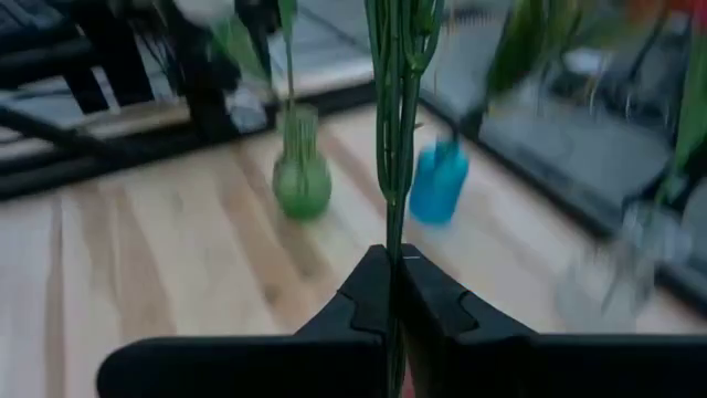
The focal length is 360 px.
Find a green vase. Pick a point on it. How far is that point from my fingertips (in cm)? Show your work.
Where the fingertips would meet: pixel (393, 262), depth ≈ 10.9 cm
Green vase: pixel (301, 173), depth ≈ 40.9 cm
Ahead = object depth − fingertip depth = 40.9 − 10.9 = 30.0 cm
Right of the fingertips ≈ -7.7 cm
Down from the fingertips ≈ -5.1 cm
Distance = √(ahead² + right² + down²) = √(30.0² + (-7.7)² + (-5.1)²) = 31.4 cm
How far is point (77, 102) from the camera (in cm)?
63.5
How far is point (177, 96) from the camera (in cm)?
50.4
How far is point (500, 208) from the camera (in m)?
0.503
